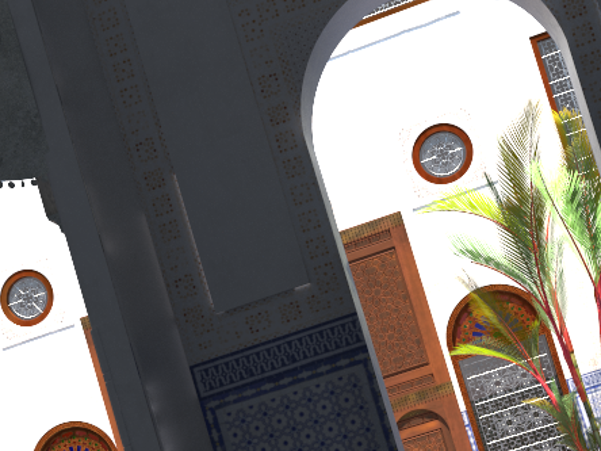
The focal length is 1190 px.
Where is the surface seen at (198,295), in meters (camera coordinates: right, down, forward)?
(-0.26, 0.18, 3.10)

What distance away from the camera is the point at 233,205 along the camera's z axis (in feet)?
10.2

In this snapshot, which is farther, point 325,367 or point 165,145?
point 165,145

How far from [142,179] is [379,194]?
474 cm

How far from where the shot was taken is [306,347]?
302 cm

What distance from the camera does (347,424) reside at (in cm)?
295

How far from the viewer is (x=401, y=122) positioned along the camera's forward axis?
7.91m

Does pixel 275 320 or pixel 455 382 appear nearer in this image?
pixel 275 320

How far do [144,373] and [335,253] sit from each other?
1.93ft

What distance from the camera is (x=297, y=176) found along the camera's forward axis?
3.11m

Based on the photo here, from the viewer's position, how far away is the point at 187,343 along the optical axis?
308cm

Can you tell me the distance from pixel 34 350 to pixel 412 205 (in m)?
2.72

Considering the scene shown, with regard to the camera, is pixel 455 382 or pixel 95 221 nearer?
pixel 95 221

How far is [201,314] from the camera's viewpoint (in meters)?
3.09

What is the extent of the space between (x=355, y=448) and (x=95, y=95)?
116cm

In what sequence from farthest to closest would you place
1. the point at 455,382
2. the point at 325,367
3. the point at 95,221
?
the point at 455,382 → the point at 95,221 → the point at 325,367

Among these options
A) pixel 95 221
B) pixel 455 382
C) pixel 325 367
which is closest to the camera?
pixel 325 367

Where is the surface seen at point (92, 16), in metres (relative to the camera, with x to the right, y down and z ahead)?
(-0.54, -0.53, 3.31)

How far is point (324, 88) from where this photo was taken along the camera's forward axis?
26.4ft

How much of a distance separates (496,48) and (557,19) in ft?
16.1

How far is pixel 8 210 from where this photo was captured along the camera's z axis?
27.3 feet

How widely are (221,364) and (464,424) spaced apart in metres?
4.63

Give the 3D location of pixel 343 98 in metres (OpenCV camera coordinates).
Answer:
(0.28, -0.80, 8.02)
